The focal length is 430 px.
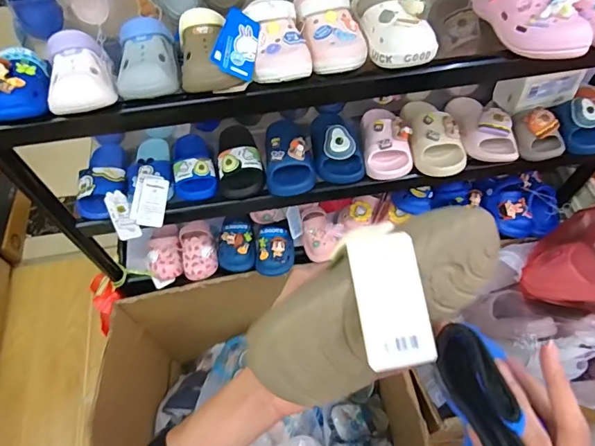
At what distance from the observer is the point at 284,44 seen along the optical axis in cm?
58.7

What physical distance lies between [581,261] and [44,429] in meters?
1.784

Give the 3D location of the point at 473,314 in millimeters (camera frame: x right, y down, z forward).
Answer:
(419, 216, 1028)

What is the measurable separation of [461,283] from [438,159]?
0.545m

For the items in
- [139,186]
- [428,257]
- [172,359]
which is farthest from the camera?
[172,359]

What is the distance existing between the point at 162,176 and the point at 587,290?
867 mm

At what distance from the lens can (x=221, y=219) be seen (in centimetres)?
108.9

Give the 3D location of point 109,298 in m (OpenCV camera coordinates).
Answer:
(-0.444, 0.178, 1.022)

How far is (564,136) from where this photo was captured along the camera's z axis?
2.779 feet

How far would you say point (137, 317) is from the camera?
3.457ft

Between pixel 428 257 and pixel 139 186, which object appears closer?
pixel 428 257

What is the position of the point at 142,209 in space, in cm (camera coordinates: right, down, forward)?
(-28.4, -2.5, 79.4)

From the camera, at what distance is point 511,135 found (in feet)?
2.714

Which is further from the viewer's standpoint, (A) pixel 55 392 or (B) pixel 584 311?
(A) pixel 55 392

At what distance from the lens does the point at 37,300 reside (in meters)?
1.710

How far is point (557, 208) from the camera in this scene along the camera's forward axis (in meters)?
1.040

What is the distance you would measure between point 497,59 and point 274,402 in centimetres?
56.6

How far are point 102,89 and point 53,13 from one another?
0.259 metres

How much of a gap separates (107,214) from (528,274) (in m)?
0.892

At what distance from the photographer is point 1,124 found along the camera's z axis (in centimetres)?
57.4

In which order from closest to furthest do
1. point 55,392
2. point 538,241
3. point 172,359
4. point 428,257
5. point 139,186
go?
point 428,257
point 139,186
point 538,241
point 172,359
point 55,392

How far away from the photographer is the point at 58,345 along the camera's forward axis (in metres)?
1.671

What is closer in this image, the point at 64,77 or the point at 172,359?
the point at 64,77
